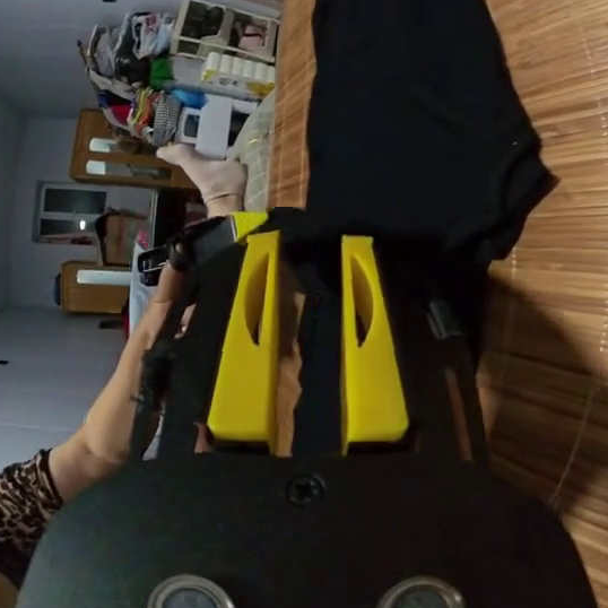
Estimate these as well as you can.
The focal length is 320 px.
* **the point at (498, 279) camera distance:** 0.18 m
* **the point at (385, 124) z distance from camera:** 0.24 m
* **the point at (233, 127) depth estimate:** 2.05 m
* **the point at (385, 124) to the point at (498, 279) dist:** 0.16 m
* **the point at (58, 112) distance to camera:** 2.98 m
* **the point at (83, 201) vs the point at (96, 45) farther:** the point at (83, 201)
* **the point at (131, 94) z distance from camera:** 1.86 m
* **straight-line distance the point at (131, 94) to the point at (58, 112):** 2.48 m
